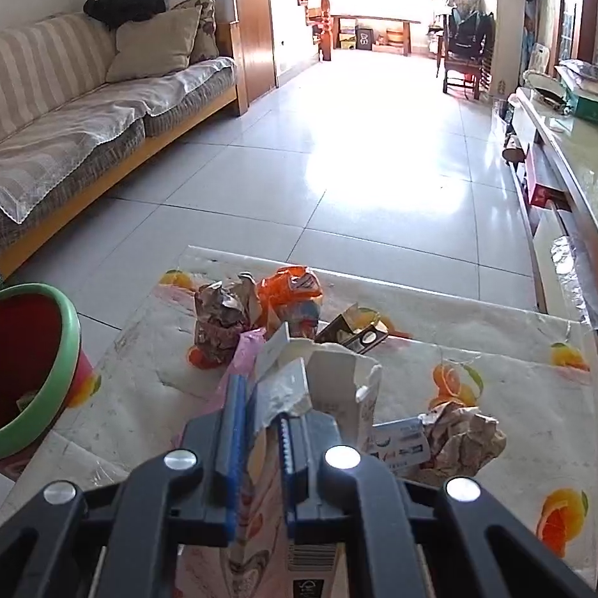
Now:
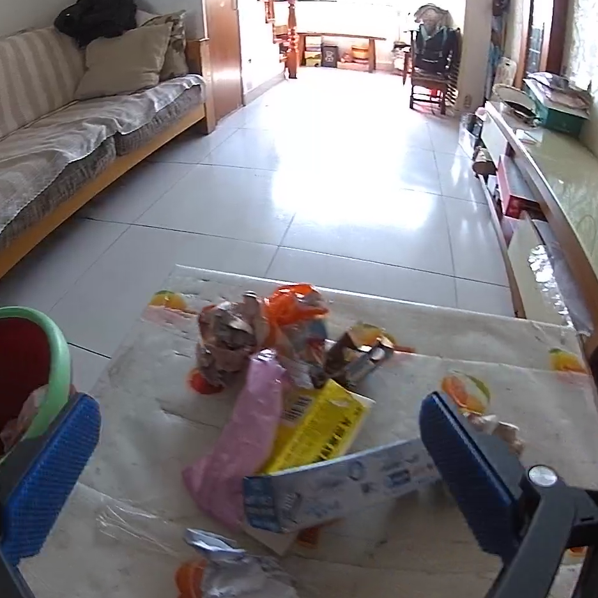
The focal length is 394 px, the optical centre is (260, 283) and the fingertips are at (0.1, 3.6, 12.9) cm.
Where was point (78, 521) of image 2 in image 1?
[74, 481]
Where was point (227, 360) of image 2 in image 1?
[219, 337]
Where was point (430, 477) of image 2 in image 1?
[403, 463]
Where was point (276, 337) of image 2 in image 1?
[268, 316]
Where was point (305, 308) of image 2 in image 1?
[298, 290]
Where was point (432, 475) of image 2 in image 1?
[405, 460]
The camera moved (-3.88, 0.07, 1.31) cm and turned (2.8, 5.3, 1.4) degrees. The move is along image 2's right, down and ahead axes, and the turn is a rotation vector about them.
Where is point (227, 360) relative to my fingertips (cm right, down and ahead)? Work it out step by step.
Same point in image 1: (219, 337)
Lens distortion: small
With the camera's turn undone = (219, 337) rotated by (-2.8, -5.3, -1.4) degrees = (183, 359)
Disparity in x = 183 − 227 = -44 px
Pixels from centre = 183 − 260 = -77 px
Depth = (focal length × move right − pixels from centre × move ahead) / disparity = (394 × (-3.88) − (-77) × 1.31) / (-44) = (-1528.72 − (-100.87)) / (-44) = -1427.85 / (-44) = 32.5 cm
Right of the camera ≈ -2.8 cm
Down from the camera ≈ 6.5 cm
From the fingertips = (right, down, depth) − fingertips = (-2.8, 6.5, 32.5) − (0.1, 3.6, 12.9) = (-2.9, 2.9, 19.6) cm
Is that point where the fingertips would close? no
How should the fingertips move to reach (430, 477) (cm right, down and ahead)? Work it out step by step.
Same point in image 1: (403, 463)
Lens distortion: too large to triangulate
Depth by eye ≈ 23.3 cm
Right of the camera ≈ 11.9 cm
Down from the camera ≈ 13.6 cm
From the fingertips = (right, down, depth) − fingertips = (11.9, 13.6, 23.3) − (0.1, 3.6, 12.9) = (11.8, 10.0, 10.4) cm
Is that point where the fingertips would close? no
